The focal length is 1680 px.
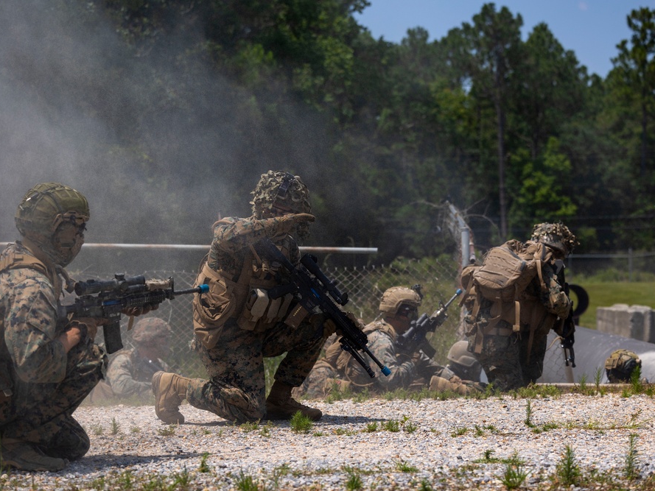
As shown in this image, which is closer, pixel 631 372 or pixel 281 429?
pixel 281 429

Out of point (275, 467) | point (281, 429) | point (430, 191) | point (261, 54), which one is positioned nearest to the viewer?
point (275, 467)

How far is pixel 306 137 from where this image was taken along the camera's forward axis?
40503mm

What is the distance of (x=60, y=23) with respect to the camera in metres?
28.3

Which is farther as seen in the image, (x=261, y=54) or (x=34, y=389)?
(x=261, y=54)

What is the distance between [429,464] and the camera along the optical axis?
8.18 metres

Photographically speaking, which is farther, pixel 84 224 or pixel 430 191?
pixel 430 191

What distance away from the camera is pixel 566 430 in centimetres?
995

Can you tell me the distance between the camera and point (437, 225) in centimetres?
1963

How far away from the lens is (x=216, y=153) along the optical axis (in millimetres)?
34136

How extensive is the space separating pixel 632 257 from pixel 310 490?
217ft

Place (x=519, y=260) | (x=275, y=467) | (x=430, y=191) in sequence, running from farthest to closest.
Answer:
(x=430, y=191) → (x=519, y=260) → (x=275, y=467)

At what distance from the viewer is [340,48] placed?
166 feet

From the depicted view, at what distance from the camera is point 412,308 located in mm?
15426

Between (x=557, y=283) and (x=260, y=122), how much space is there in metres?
22.8

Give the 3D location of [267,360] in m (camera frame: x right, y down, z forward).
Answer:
(-0.58, 1.12, 16.41)

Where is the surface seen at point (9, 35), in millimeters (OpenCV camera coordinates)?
(-5124, -3380, 27008)

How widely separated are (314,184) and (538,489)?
35444mm

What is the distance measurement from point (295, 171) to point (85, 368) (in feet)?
103

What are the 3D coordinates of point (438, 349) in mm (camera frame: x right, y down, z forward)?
(1230, 1148, 18526)

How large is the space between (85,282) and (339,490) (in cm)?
180

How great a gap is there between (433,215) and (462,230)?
46.1 m

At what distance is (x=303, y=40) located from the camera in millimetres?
46754
